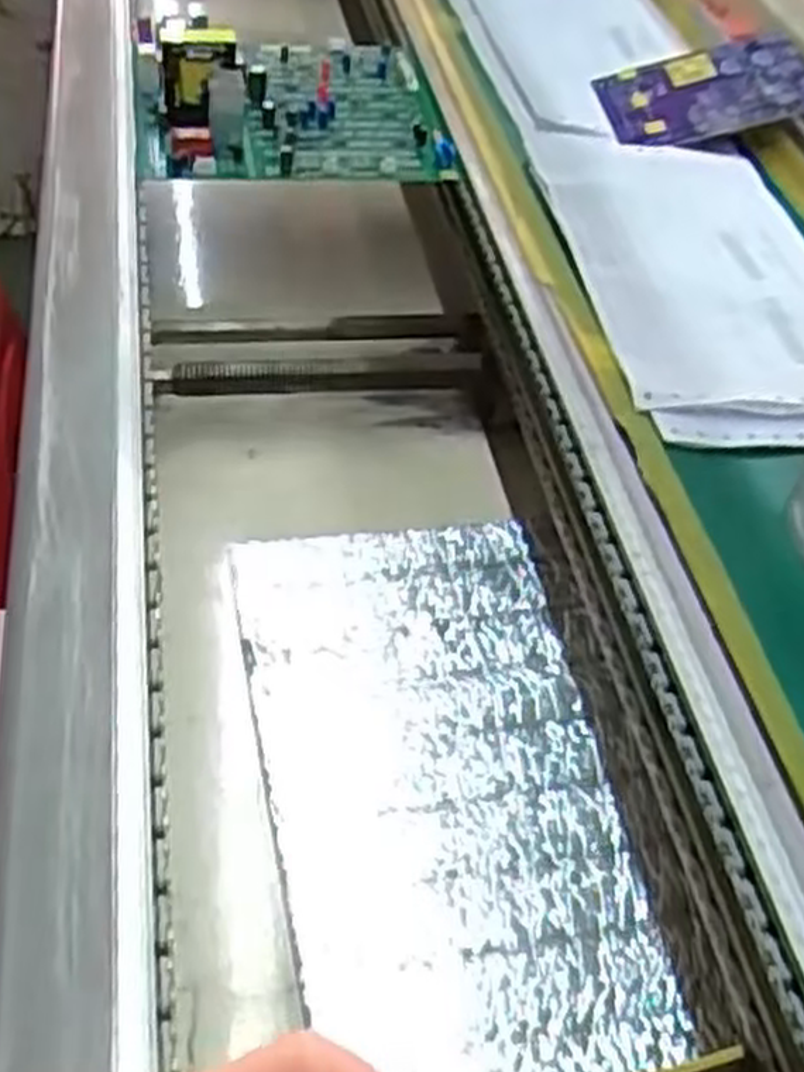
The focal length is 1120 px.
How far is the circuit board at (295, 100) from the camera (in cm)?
67.4
